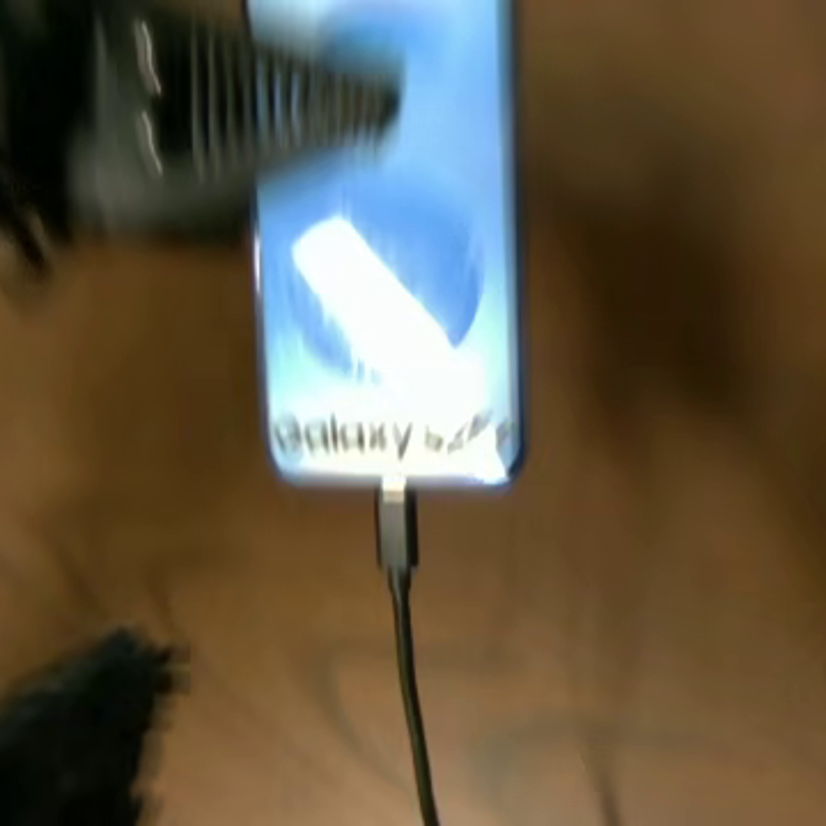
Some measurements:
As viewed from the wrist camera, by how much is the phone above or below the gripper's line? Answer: Up by 3.5 cm.
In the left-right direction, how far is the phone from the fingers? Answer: Left by 2.5 cm.
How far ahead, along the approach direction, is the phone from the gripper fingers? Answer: Roughly 12.5 cm.
